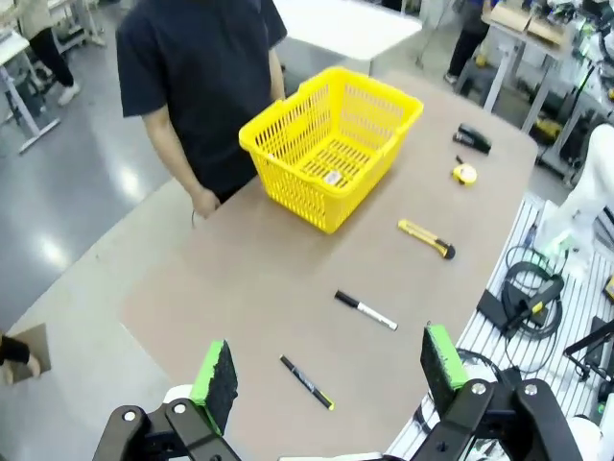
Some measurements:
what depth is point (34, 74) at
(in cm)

273.3 cm

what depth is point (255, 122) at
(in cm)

67.6 cm

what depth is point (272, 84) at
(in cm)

95.1 cm

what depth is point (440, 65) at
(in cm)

292.7 cm

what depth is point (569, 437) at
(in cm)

6.1 cm

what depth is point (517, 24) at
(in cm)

165.9 cm

